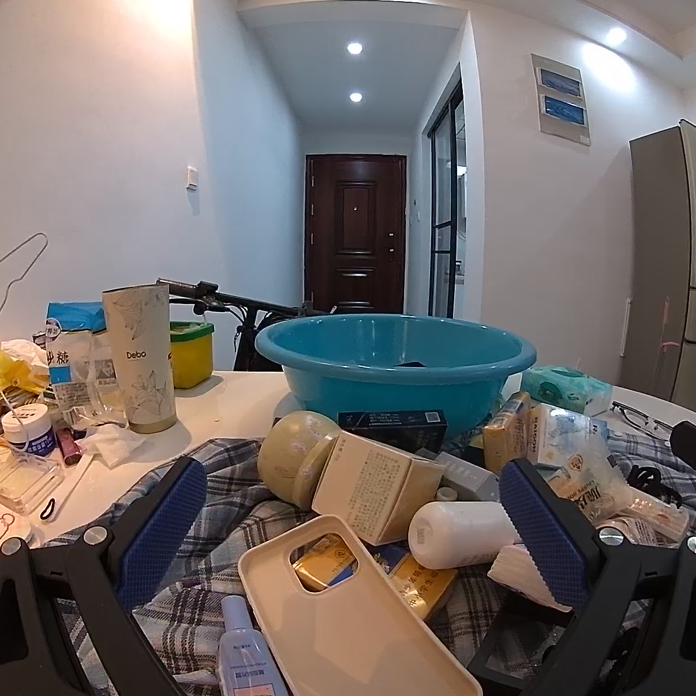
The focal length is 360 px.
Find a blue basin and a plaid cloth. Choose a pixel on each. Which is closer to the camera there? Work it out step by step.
Blue basin: pixel (365, 343), depth ≈ 57.5 cm
Plaid cloth: pixel (243, 515), depth ≈ 22.9 cm
Comparison: 22.9 < 57.5
Closer to the camera: plaid cloth
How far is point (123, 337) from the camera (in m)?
0.318
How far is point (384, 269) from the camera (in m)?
4.072
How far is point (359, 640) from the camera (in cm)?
13.1
